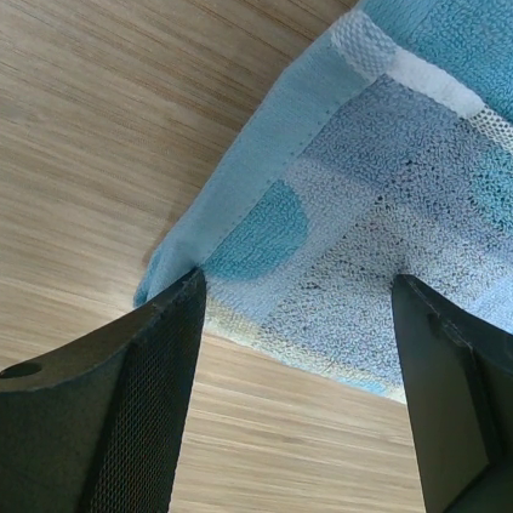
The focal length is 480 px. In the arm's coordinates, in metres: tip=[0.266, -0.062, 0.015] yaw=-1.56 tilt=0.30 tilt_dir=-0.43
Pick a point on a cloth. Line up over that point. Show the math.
Cloth: pixel (477, 137)
Where the gripper would land: (301, 278)
Gap right in the image ≈ 0.048 m
Gap up in the image ≈ 0.047 m
Image right, in the arm's axes = (cos(yaw), sin(yaw)) = (cos(-1.56), sin(-1.56)) = (0.011, -1.000)
Image up, in the arm's axes = (-sin(yaw), cos(yaw)) = (1.000, 0.011)
Move = gap right × image right + gap up × image up = 0.048 × (0.011, -1.000) + 0.047 × (1.000, 0.011) = (0.048, -0.047) m
New position = tip + move = (0.266, -0.062) + (0.048, -0.047) = (0.314, -0.109) m
Distance to move = √(0.048² + (-0.047)²) = 0.067 m
Lined up to begin with (within 0.02 m)? 0.067 ≥ 0.02, so no
